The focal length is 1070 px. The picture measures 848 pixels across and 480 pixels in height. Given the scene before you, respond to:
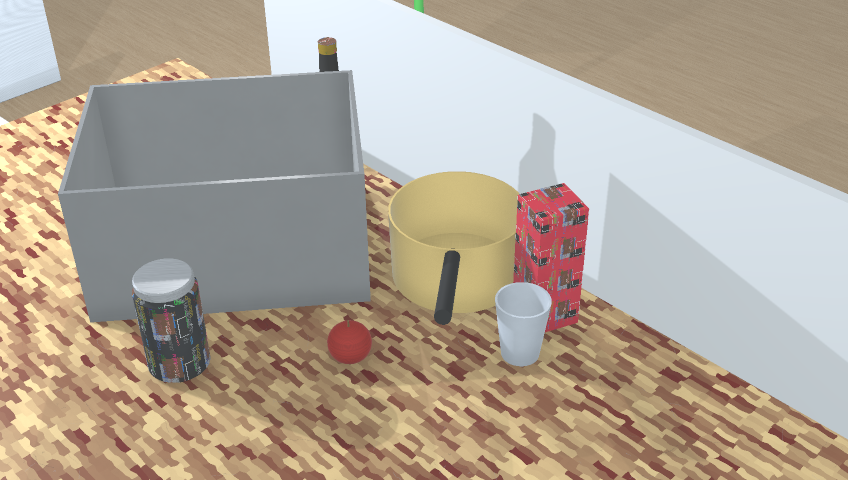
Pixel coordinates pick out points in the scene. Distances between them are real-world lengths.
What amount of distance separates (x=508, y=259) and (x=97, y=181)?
0.627 meters

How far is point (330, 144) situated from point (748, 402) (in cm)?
76.3

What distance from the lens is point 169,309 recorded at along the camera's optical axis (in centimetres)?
134.5

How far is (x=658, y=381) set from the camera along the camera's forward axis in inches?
55.89

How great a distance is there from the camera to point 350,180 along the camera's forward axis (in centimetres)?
143.3

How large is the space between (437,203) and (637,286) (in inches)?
16.36

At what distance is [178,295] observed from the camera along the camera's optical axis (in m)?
1.345

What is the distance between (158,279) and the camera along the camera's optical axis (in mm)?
1358

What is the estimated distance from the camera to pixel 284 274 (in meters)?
1.513

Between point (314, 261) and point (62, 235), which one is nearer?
point (314, 261)

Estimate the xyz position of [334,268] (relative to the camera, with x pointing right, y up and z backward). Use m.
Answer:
(-0.127, -0.040, -1.517)

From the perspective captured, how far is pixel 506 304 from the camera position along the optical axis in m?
1.446

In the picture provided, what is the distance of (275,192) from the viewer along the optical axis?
1431 millimetres

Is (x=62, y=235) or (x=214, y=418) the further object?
(x=62, y=235)

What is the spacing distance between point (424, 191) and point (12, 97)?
2655 mm

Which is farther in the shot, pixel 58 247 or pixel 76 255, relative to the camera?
pixel 58 247

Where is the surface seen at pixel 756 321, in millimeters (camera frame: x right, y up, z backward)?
(520, -127, -1676)
